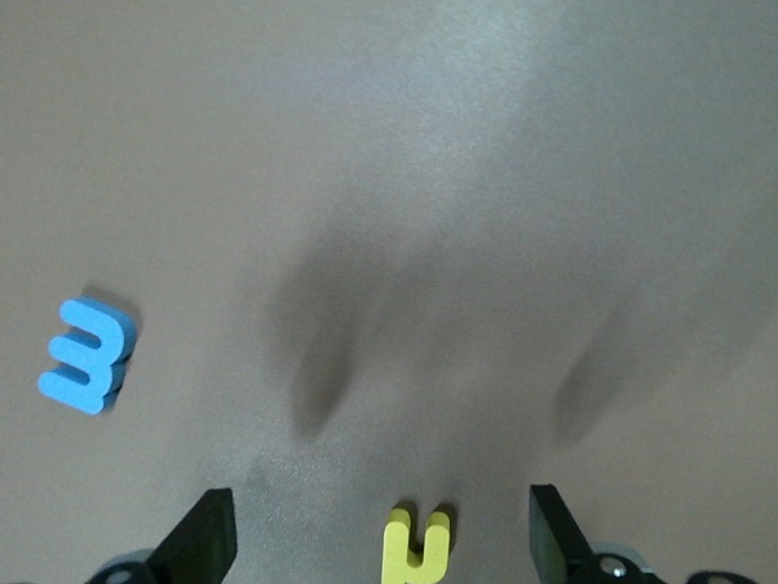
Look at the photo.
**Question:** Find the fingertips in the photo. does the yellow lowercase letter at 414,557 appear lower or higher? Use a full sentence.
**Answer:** The yellow lowercase letter at 414,557 is lower in the photo.

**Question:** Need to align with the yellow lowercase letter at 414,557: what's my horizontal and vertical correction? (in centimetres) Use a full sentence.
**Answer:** Pointing the fingers straight at the yellow lowercase letter at 414,557 calls for a shift of 1.0 centimeters right and 3.0 centimeters down.

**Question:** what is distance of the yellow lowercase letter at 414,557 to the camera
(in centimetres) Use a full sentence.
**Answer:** Along the camera's viewing axis, the yellow lowercase letter at 414,557 is 17.9 centimeters out.

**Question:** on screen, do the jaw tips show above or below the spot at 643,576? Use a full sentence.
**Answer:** In the picture, the jaw tips are above the spot at 643,576.

